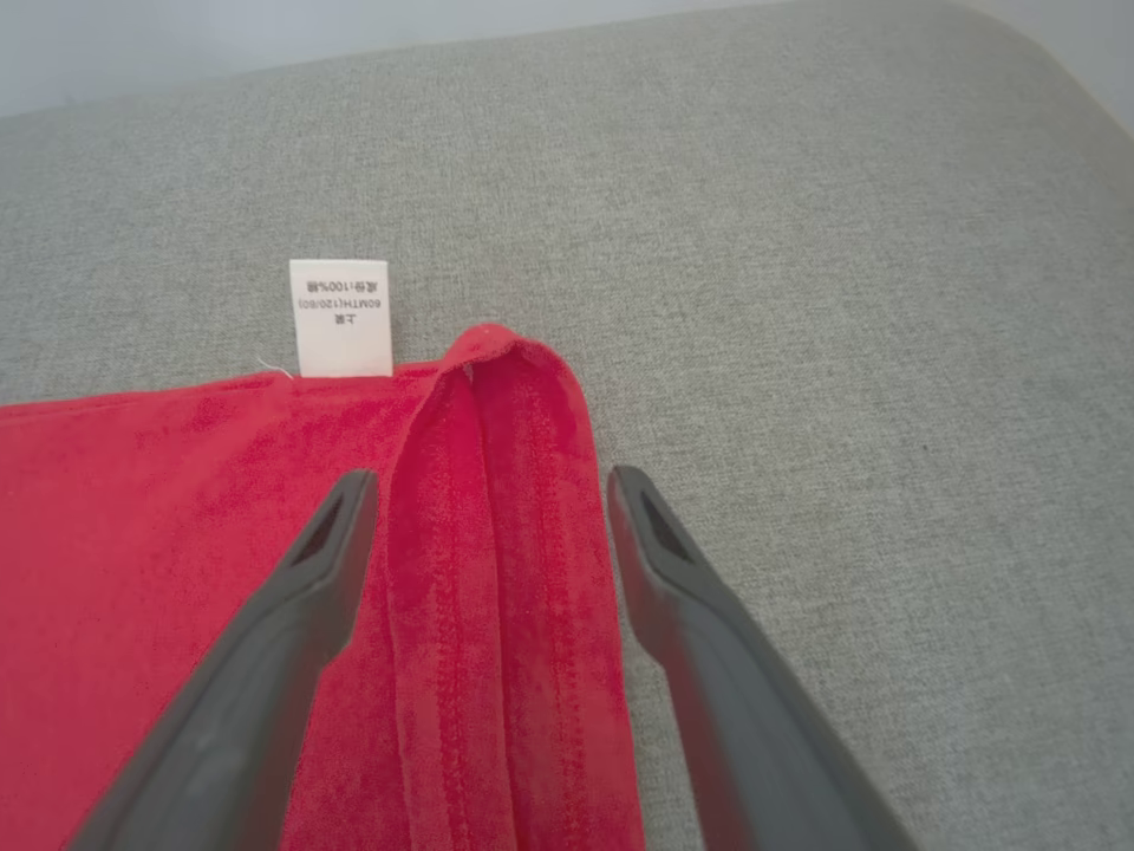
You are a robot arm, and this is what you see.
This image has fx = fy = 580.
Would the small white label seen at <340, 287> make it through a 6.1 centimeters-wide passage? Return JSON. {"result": true}
